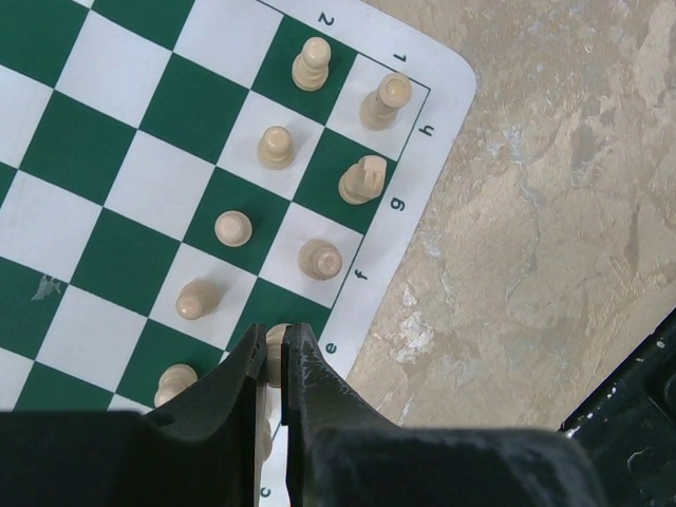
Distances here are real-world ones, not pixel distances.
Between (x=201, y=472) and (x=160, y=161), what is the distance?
17.3 centimetres

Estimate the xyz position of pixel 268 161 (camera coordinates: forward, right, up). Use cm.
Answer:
(19.5, -3.0, 4.0)

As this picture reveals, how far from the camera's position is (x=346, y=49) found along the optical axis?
0.21 metres

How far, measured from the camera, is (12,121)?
18.2 centimetres

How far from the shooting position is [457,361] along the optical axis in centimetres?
22.2

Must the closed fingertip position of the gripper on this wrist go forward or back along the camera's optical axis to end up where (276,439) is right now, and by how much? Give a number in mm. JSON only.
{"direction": "back", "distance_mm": 107}

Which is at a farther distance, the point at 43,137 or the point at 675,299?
the point at 675,299

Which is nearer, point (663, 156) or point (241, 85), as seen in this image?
point (241, 85)

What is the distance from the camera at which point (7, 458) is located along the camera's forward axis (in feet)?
0.10

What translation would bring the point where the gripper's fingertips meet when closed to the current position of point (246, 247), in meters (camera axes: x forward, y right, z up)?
(0.055, -0.023, 0.029)

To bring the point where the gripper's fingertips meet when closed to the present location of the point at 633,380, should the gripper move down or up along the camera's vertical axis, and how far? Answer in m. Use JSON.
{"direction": "down", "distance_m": 0.038}

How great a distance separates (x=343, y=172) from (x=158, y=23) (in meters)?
0.10

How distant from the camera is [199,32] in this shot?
0.19 m

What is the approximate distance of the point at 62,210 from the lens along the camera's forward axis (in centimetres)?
18.7

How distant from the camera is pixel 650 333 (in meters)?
0.24

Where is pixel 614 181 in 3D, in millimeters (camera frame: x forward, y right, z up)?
(232, 136, 36)

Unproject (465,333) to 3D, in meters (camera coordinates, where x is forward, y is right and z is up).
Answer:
(0.222, 0.061, -0.038)

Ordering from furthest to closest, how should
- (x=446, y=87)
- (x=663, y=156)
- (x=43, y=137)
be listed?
(x=663, y=156)
(x=446, y=87)
(x=43, y=137)

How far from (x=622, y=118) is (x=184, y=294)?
0.23 m

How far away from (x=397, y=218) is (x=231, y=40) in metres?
0.11

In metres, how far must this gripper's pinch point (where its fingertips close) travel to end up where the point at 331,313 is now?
0.06

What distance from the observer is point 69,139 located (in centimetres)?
18.6

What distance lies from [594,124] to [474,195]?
0.07 metres

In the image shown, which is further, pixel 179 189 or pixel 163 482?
pixel 179 189

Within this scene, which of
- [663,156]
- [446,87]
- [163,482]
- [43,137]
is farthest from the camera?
[663,156]

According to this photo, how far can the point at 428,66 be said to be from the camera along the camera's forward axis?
0.21 m

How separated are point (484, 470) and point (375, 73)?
0.20 metres
